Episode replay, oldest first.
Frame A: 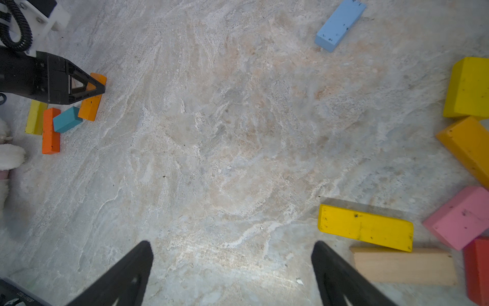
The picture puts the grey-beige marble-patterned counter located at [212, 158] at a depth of 27.3 cm.
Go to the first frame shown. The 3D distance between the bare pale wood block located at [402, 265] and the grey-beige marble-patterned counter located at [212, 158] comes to 26.0 cm.
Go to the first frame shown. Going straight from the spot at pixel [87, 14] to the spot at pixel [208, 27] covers 30.9 cm.
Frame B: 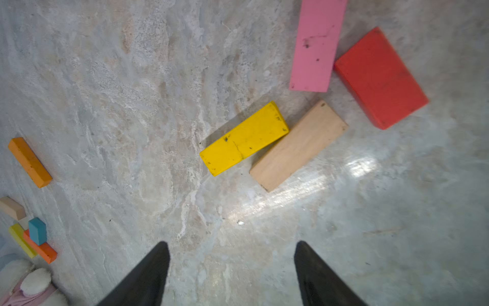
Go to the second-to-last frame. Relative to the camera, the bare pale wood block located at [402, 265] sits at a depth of 18.9 cm.
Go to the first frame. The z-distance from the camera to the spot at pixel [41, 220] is 35.0 cm.
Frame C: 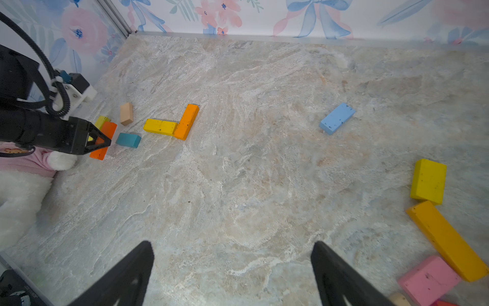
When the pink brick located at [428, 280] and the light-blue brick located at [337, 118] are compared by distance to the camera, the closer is the pink brick.
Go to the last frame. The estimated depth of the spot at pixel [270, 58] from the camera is 44.9 cm.
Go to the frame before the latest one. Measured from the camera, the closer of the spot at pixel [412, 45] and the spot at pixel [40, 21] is the spot at pixel [412, 45].
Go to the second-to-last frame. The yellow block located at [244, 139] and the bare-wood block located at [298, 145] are 5.0 cm apart.
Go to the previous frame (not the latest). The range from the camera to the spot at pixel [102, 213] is 30.2 cm.
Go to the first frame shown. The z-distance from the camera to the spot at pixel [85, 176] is 33.4 cm.
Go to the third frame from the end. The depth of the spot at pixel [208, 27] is 30.2 cm.
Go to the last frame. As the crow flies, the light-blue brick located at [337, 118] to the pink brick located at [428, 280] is 25.0 cm.
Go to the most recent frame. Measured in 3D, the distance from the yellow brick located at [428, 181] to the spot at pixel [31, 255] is 79.3 cm.
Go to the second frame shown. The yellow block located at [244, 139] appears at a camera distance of 16.7 cm.
